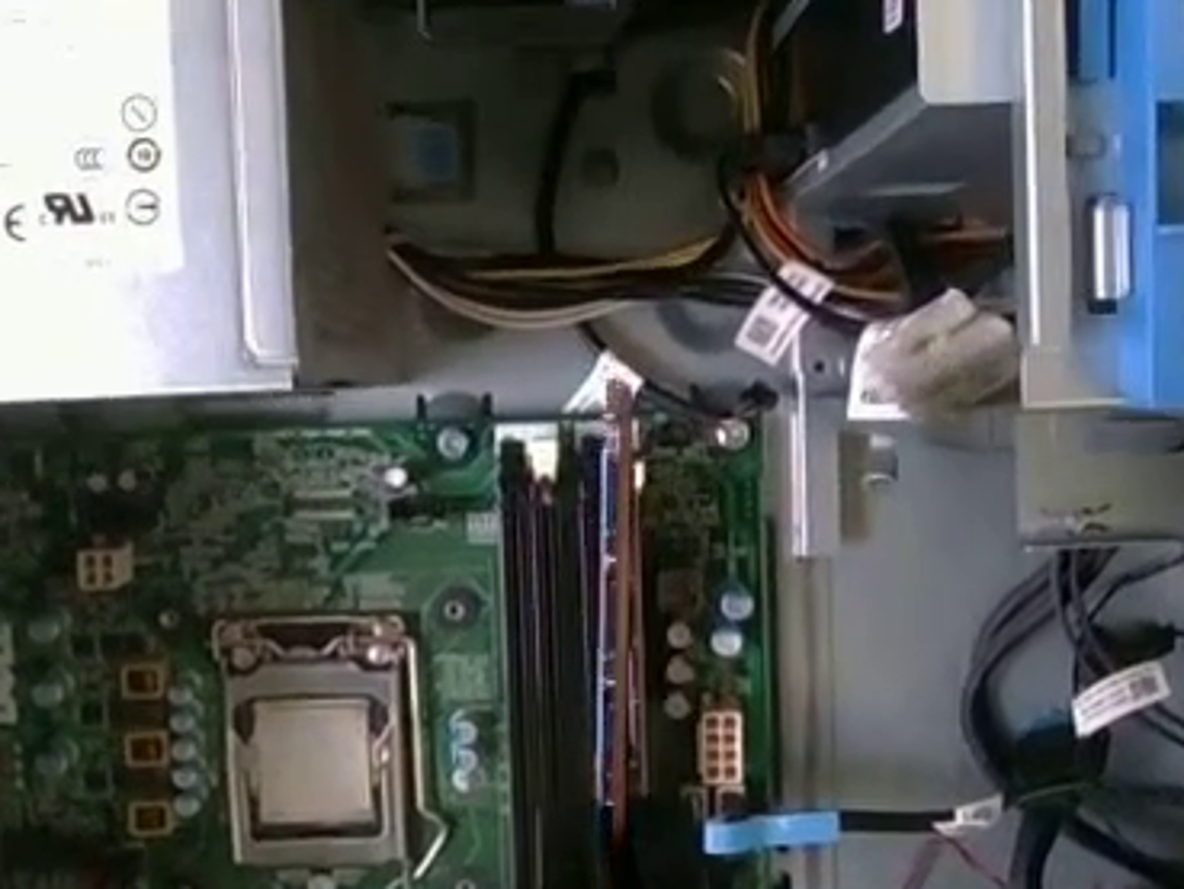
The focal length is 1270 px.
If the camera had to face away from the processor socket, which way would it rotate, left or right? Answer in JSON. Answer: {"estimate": "right"}
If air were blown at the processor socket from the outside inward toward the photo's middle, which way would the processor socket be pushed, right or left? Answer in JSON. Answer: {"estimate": "right"}
